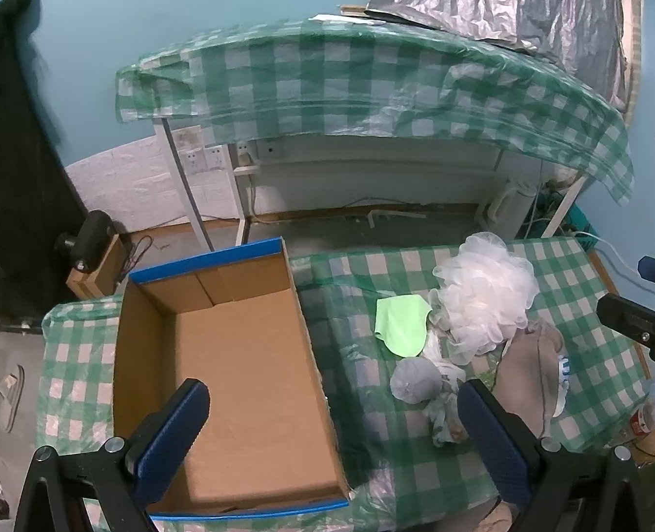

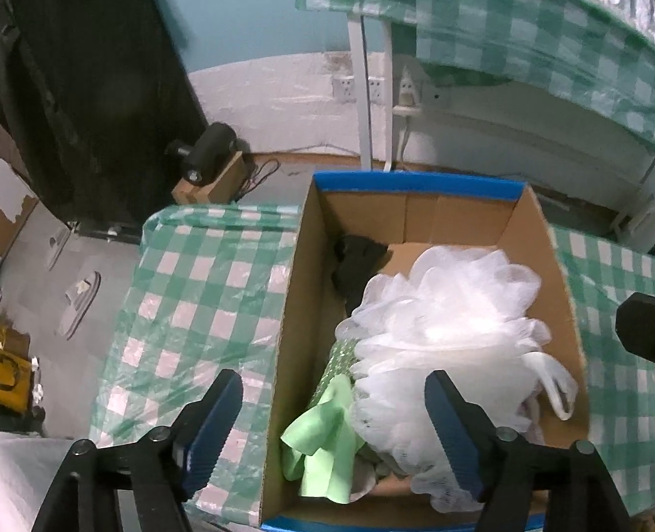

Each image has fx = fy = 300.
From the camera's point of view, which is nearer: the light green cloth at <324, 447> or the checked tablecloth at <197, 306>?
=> The light green cloth.
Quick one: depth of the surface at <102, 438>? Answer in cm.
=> About 25.4 cm.
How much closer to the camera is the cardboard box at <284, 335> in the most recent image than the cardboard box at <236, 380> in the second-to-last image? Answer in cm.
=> 15.6 cm.
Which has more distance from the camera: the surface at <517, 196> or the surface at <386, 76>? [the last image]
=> The surface at <386, 76>.
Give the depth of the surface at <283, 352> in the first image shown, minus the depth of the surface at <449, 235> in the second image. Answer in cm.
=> 5.1 cm.
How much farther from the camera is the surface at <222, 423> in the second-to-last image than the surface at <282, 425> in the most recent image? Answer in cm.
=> 13.8 cm.
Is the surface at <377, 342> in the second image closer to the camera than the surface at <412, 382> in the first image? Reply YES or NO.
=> YES.
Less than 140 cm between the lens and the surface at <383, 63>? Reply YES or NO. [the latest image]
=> YES.
